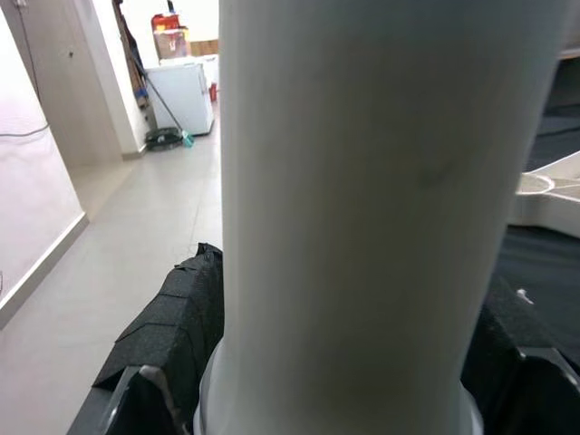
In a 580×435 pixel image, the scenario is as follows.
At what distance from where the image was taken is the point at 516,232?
0.364m

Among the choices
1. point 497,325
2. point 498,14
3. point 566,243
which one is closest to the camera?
point 498,14

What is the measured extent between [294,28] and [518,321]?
0.199 ft

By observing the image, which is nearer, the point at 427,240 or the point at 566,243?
the point at 427,240

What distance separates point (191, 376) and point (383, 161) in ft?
0.166

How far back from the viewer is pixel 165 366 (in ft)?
0.194

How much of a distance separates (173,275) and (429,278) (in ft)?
0.180

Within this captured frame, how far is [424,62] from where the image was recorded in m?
0.046

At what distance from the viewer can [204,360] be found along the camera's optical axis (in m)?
0.072

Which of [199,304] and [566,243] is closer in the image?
[199,304]

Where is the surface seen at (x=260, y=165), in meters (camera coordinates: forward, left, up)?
(0.056, 0.005, 0.008)

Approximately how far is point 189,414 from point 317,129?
55 millimetres

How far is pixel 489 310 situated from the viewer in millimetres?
68

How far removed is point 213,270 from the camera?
0.086 m

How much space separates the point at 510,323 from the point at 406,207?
0.106 feet

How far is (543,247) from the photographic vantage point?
0.338 metres

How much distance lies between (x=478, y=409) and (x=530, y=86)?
57 mm

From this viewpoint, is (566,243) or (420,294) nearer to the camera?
(420,294)

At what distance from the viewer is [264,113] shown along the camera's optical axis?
0.174 feet

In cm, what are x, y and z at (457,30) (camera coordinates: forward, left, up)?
(4.5, -2.0, 2.3)

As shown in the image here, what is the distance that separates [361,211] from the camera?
52 mm

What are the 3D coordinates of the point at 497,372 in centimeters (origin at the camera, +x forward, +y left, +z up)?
(6.4, -3.5, -2.7)

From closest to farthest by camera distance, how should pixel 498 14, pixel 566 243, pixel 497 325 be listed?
1. pixel 498 14
2. pixel 497 325
3. pixel 566 243
